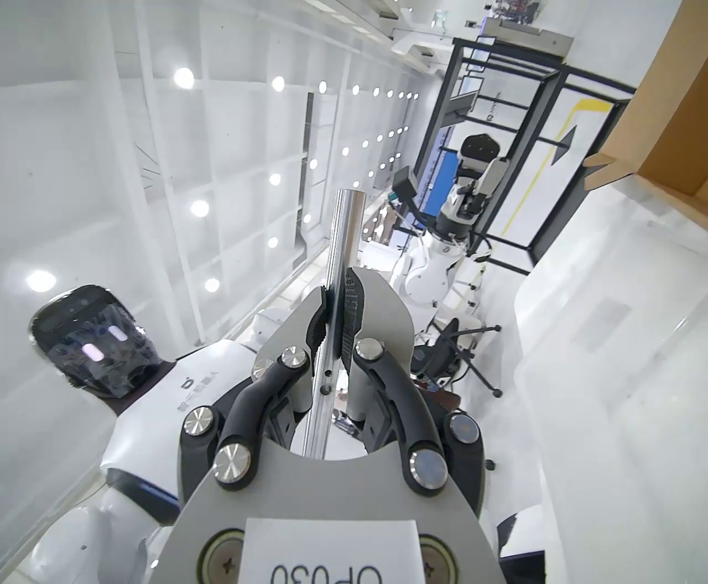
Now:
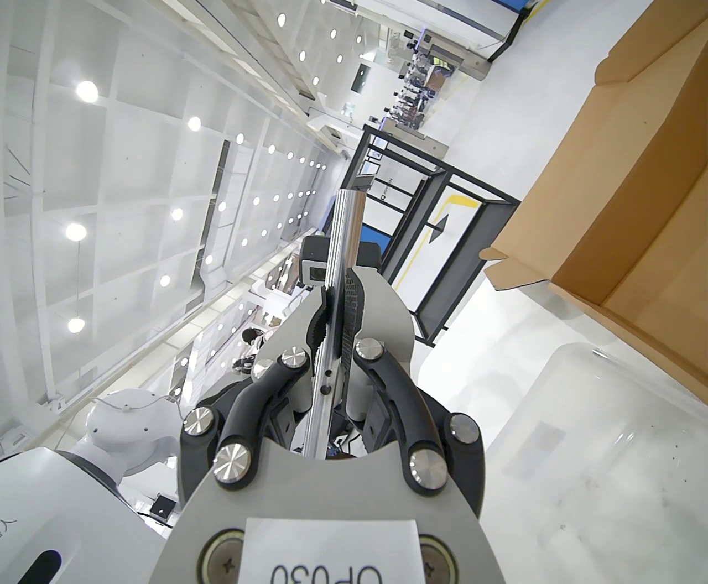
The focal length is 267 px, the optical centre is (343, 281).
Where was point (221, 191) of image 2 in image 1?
[311, 148]
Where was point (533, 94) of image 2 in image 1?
out of view
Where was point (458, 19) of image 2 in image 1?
out of view
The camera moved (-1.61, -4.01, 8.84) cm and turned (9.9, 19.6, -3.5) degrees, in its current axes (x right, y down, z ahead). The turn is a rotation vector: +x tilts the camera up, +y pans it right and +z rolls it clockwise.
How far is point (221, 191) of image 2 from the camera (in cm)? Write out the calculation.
Same point in image 1: (311, 148)
Lens distortion: small
With the camera's turn undone = (311, 148) rotated by (-9.9, -19.6, 3.5) degrees = (224, 187)
Disparity in y = 187 - 191 = -4 px, too small to triangulate
Estimated depth ≈ 469.6 cm
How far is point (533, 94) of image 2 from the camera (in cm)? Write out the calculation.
Same point in image 1: out of view, so can't triangulate
Estimated depth ≈ 215.7 cm
